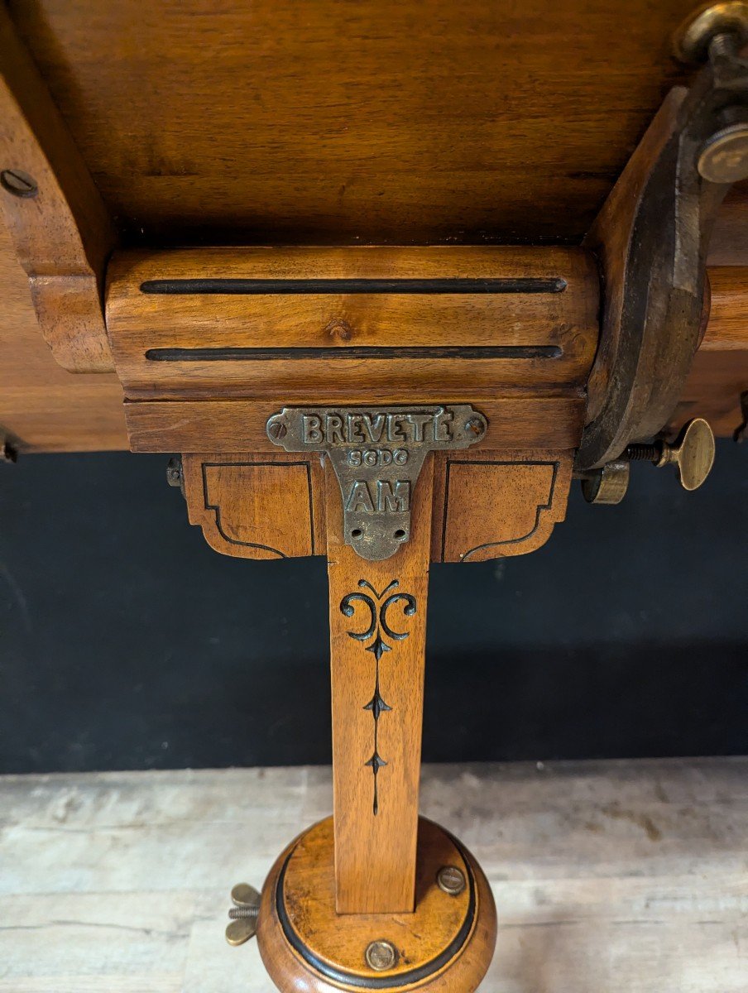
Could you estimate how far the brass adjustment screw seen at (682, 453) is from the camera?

That's 18.4 inches.

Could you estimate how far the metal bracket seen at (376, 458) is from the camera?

That's 17.7 inches.

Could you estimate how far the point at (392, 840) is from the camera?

That's 21.9 inches.

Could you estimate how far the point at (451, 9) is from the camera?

That's 14.2 inches.

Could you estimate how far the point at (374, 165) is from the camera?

That's 16.0 inches.

